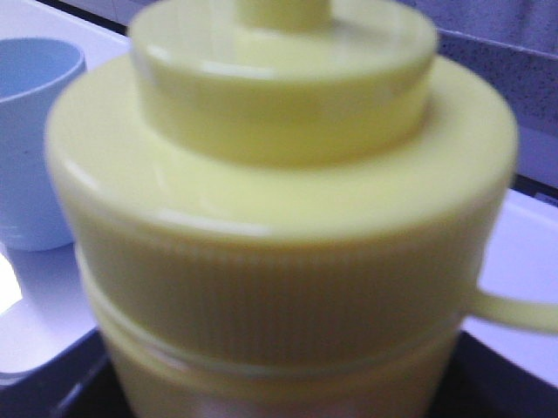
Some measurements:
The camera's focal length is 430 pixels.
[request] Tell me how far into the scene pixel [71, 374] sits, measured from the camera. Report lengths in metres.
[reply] Somewhere near 0.069 m.
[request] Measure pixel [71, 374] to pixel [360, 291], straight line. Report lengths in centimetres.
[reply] Roughly 4.8 cm.
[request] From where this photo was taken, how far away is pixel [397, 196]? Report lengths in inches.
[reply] It's about 2.7 in away.
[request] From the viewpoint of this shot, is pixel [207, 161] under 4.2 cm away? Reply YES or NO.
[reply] NO
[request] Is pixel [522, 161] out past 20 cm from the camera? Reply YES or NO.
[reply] YES
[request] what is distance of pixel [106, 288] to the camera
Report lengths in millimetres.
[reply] Maybe 67 mm.
